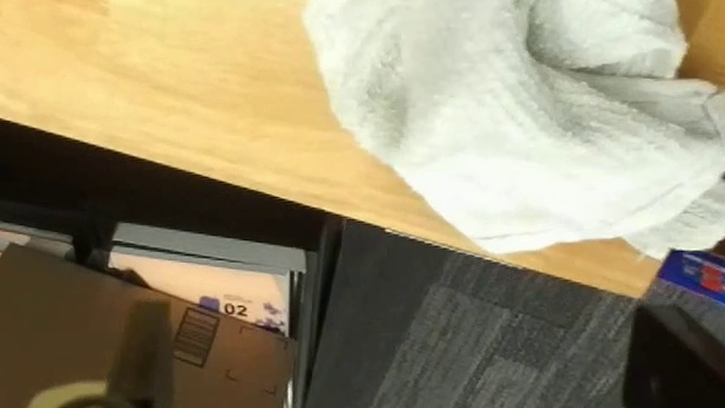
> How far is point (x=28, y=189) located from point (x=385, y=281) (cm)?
82.7
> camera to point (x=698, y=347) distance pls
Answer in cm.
14.6
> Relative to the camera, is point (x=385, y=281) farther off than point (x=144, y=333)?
Yes.
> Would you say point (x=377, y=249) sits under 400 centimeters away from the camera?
Yes.
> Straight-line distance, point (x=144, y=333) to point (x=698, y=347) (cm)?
8.9
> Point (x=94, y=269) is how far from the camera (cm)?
92.6
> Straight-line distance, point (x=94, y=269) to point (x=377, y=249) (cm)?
74.6
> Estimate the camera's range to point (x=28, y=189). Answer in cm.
96.0
